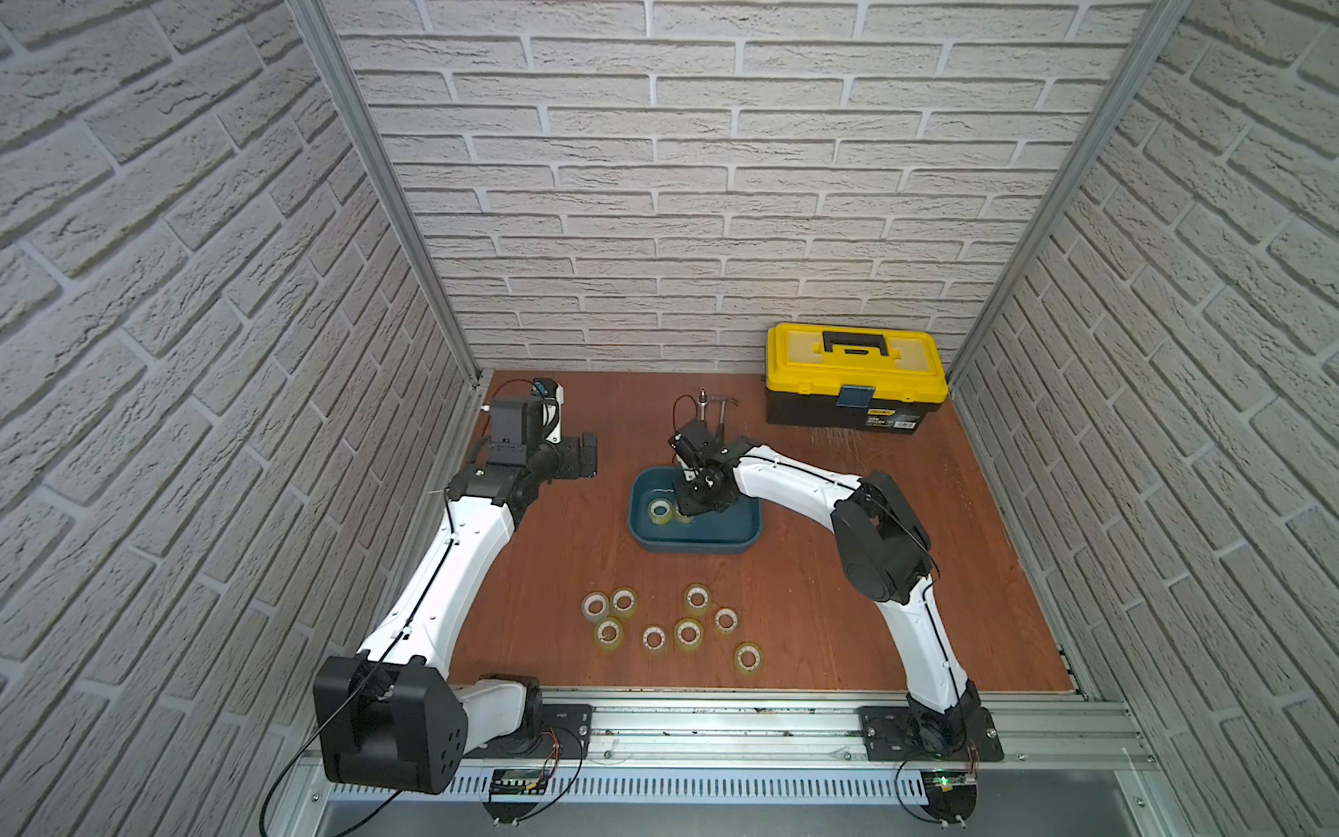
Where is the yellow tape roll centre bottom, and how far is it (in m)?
(689, 633), 0.846 m
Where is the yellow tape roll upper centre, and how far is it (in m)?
(697, 596), 0.885 m
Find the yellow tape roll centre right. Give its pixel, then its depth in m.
(726, 619), 0.863 m
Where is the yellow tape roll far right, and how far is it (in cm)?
(660, 519), 98.1 cm
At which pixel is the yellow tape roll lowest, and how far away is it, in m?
(748, 656), 0.828 m
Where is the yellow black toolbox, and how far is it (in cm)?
(881, 379), 100.6 cm
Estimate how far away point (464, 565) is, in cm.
47.9
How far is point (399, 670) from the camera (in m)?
0.410
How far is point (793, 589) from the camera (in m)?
0.893
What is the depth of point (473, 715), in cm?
52.3
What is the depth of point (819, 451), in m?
1.096
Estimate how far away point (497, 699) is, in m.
0.588
